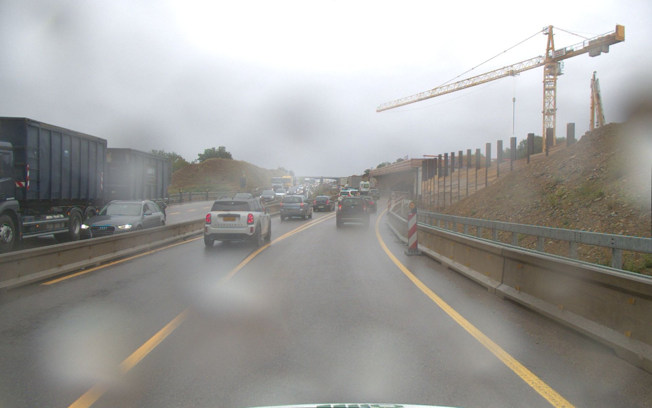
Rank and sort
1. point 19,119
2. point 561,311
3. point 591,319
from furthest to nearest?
1. point 19,119
2. point 561,311
3. point 591,319

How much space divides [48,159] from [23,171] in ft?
3.92

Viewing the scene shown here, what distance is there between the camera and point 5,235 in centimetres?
1530

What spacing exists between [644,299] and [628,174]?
1428 centimetres

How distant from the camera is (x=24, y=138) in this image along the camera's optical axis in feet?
55.8

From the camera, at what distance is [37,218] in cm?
1722

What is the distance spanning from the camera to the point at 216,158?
56.1 feet

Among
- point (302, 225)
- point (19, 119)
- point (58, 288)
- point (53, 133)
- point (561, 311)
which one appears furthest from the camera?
point (302, 225)

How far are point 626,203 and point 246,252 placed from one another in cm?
1123

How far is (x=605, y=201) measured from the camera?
16.9m

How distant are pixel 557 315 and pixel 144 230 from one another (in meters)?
12.7

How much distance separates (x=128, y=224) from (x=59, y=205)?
2.14m

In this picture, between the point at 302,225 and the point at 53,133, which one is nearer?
the point at 53,133

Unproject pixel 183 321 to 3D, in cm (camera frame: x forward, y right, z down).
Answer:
(703, -189, 148)

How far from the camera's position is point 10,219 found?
15.6 m

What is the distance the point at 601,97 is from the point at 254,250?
57.4 meters

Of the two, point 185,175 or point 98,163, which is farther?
point 98,163

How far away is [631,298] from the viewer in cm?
574

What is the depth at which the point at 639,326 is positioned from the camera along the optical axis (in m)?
5.57

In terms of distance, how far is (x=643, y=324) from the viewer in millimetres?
5564

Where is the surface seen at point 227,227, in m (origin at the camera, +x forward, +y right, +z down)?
(17.04, -3.22, 0.78)

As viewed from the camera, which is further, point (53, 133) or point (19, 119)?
point (53, 133)

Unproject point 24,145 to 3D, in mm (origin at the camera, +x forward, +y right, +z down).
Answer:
(17023, -9534, -1633)
